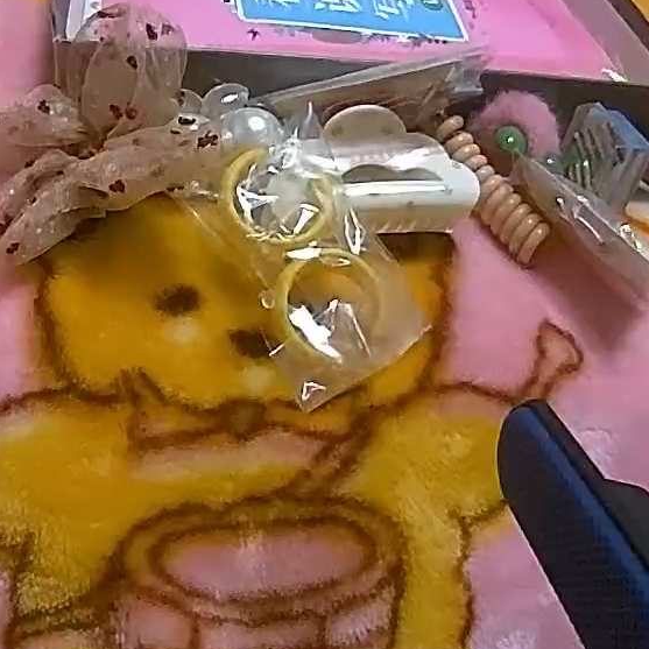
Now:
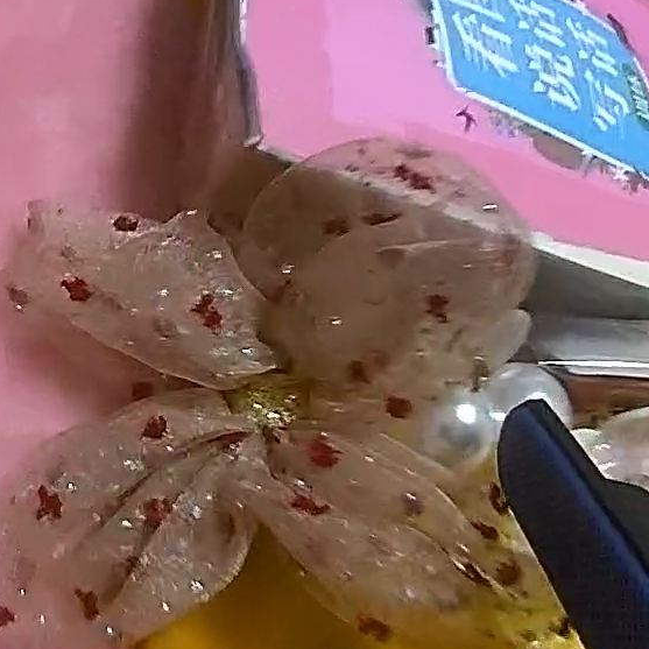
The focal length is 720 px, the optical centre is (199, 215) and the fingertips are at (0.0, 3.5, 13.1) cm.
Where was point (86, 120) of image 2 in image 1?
[12, 85]
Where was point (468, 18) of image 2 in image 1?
out of view
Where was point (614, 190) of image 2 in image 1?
[394, 48]
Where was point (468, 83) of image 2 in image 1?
[256, 15]
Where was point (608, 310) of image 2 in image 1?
[318, 77]
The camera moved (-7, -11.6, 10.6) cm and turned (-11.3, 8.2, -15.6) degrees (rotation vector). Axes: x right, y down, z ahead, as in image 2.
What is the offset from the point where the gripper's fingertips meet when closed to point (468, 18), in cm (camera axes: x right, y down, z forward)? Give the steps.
Same point in image 1: out of view, so can't triangulate
Depth: about 23.2 cm
Right of the camera: about 9.4 cm
Down from the camera: about -6.9 cm
From the fingertips = (right, down, depth) - fingertips = (9.4, -6.9, 23.2) - (0.0, 3.5, 13.1) = (9.4, -10.4, 10.1) cm
If I closed now, would that point be between the fingertips? no
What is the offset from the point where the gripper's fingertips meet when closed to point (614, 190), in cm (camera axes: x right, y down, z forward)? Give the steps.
Same point in image 1: (394, 48)
Lens distortion: too large to triangulate
Depth: about 22.3 cm
Right of the camera: about 14.6 cm
Down from the camera: about -0.9 cm
From the fingertips = (right, down, depth) - fingertips = (14.6, -0.9, 22.3) - (0.0, 3.5, 13.1) = (14.6, -4.4, 9.2) cm
If I closed now, would that point be between the fingertips? no
